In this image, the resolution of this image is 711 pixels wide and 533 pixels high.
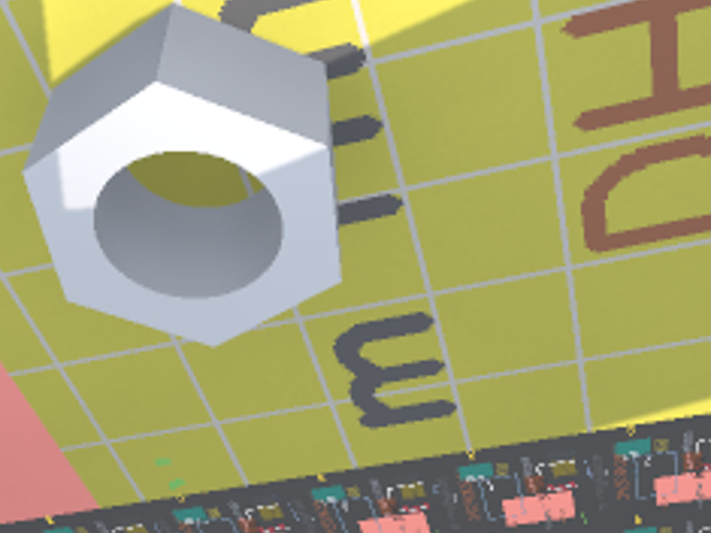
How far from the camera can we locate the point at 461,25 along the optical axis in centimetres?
10.9

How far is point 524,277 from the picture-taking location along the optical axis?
134mm

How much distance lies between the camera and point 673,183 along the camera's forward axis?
0.409 ft

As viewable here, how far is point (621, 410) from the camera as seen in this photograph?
15.3cm

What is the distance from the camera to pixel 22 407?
148 mm

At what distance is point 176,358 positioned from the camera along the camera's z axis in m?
0.142

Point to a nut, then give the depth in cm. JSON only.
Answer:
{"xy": [164, 240], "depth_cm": 11.7}
